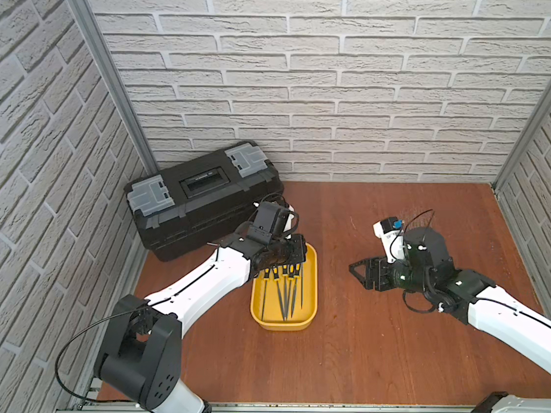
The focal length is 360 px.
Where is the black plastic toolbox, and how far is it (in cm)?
(175, 208), 93.3 cm
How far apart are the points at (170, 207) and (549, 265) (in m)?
1.06
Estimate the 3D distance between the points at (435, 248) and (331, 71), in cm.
59.3
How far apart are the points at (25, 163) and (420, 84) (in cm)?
94.5
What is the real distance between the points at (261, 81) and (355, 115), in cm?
28.8
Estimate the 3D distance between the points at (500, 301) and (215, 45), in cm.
86.2
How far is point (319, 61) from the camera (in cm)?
93.8
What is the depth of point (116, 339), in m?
0.46
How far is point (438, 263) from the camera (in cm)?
61.9
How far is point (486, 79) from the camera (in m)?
0.98
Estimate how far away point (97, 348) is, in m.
0.92
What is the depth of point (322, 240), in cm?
108.6
